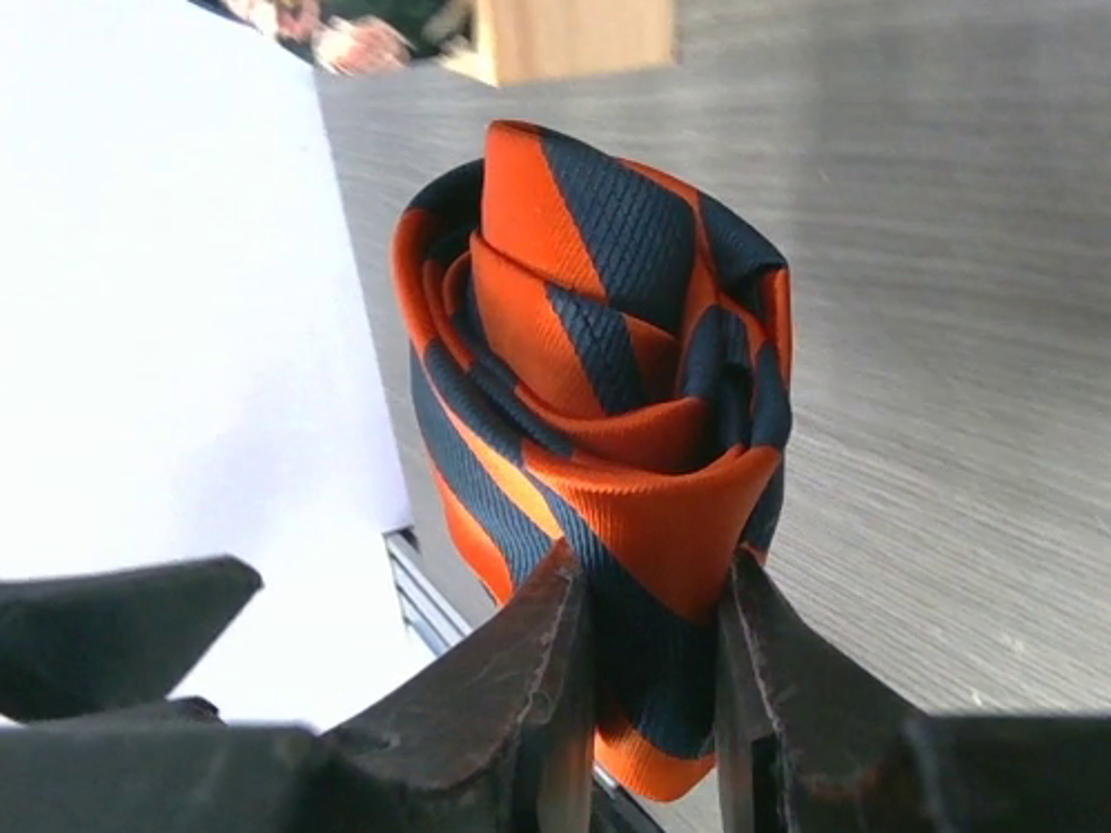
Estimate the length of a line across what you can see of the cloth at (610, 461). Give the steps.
True span ≈ 5.0 cm
Edge pixels: (433, 461), (782, 461)
Span in pixels = 782 - 433 = 349 px
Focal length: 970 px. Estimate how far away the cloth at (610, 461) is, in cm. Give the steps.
Distance from the camera = focal length × true span / span in pixels = 970 × 5.0 / 349 = 13.9 cm
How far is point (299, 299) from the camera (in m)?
0.635
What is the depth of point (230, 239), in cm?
59.9
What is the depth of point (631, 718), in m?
0.129
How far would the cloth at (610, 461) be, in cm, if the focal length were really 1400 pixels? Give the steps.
Distance from the camera = focal length × true span / span in pixels = 1400 × 5.0 / 349 = 20.1 cm
